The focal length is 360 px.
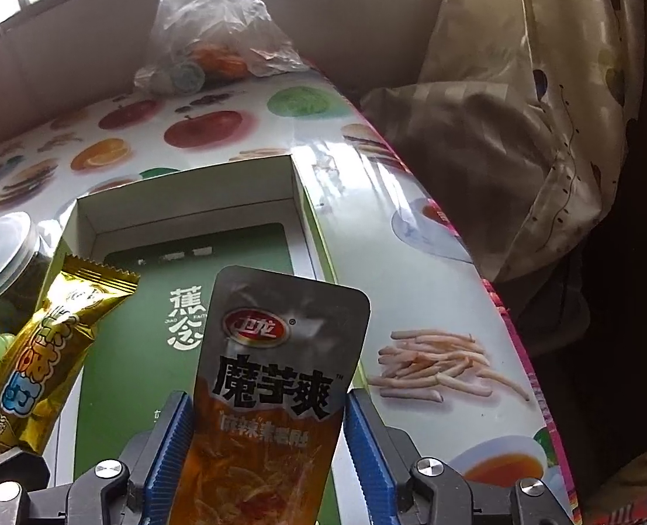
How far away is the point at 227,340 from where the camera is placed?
11.2 cm

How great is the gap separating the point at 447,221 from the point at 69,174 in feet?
1.157

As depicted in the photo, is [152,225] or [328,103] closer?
[152,225]

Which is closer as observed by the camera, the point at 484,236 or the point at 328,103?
the point at 328,103

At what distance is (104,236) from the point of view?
215 mm

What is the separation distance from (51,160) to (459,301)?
17.46 inches

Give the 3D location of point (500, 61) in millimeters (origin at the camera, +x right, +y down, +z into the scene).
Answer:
(305, -338, 483)

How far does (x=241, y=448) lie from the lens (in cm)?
10.4

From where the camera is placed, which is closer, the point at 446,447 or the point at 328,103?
the point at 446,447

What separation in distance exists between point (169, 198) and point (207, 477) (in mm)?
173

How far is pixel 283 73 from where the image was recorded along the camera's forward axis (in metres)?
0.437

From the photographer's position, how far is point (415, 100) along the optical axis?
52.2cm

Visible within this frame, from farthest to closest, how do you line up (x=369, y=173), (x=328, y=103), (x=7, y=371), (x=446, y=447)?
(x=328, y=103)
(x=369, y=173)
(x=446, y=447)
(x=7, y=371)

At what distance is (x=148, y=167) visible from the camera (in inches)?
11.36

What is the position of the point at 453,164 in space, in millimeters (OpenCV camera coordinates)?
(195, -147, 499)

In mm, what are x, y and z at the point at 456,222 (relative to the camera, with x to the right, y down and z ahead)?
(204, -64, 522)

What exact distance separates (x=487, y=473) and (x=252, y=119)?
0.346 metres

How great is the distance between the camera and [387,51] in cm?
55.7

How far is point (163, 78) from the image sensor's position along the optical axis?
0.405 m

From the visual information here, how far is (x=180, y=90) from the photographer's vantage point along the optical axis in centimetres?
41.5

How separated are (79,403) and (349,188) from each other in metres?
0.214

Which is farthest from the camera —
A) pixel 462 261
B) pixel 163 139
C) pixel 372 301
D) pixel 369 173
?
pixel 163 139

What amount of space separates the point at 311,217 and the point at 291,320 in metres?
0.083
